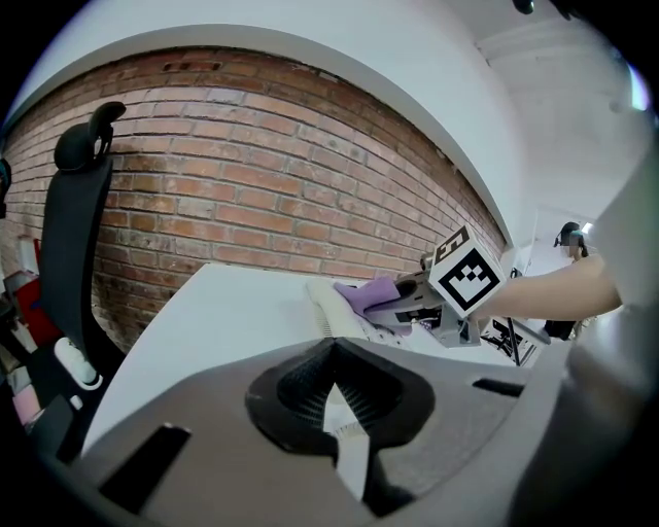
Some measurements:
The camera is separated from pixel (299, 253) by 51.1 centimeters.
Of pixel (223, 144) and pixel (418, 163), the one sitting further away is pixel (418, 163).
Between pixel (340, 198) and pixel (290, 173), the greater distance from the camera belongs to pixel (340, 198).
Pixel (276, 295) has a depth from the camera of 36.6 centimeters.
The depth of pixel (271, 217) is 44.3 centimeters.
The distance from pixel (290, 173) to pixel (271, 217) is 14.6 centimeters.
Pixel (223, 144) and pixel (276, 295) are 44.9 centimeters apart.
